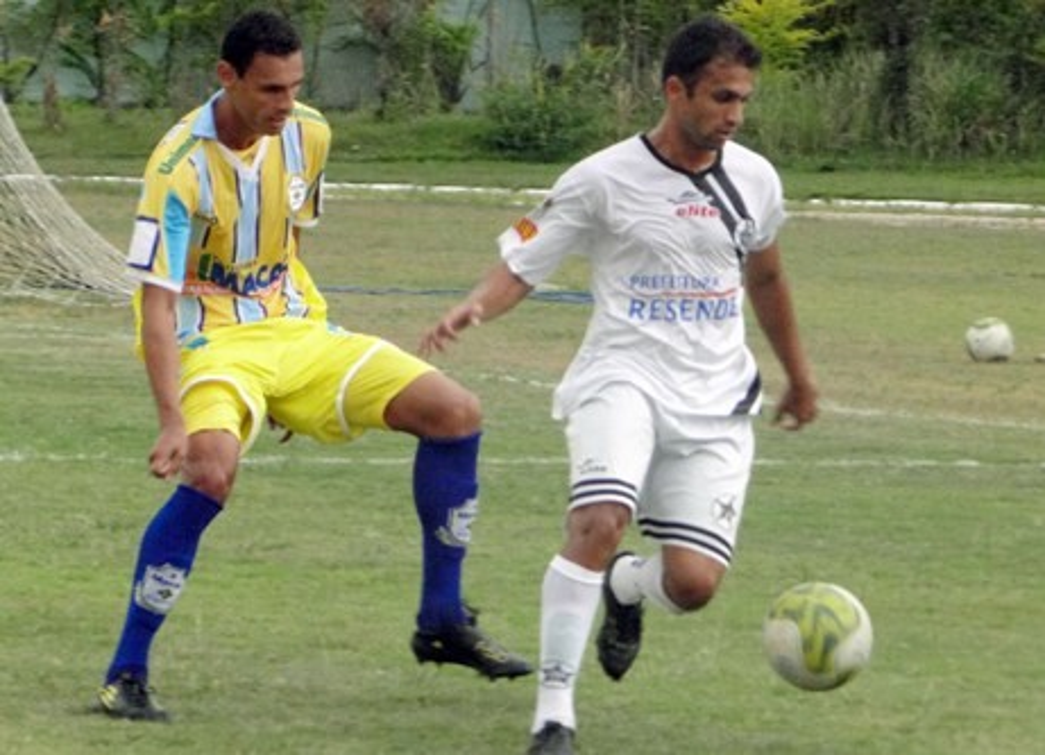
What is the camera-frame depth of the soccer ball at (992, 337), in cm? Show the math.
Edge pixels: (964, 340), (1014, 340)
Actual span across the view ≈ 30.2 cm
Span in pixels = 1014 - 964 = 50 px
Focal length ≈ 5520 px
Depth = focal length * actual span / span in pixels = 5520 * 30.2 / 50 = 3334.1 cm
